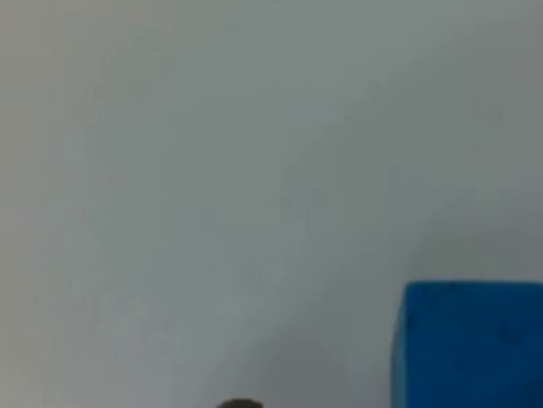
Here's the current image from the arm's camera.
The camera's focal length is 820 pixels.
How far into the scene is the surface at (26, 254), counting from the camera? No need to be exact.

18 cm

How far into the scene is the surface at (37, 251), counting from the camera? No need to be exact.

18 cm

How far into the scene is the surface at (137, 95), counting from the camera? No need to be exact.

19 cm

How far into the scene is the surface at (103, 380), counting from the camera? No need to be exact.

16 cm

How far into the scene is the surface at (498, 16), counting from the camera? No need to be exact.

19 cm

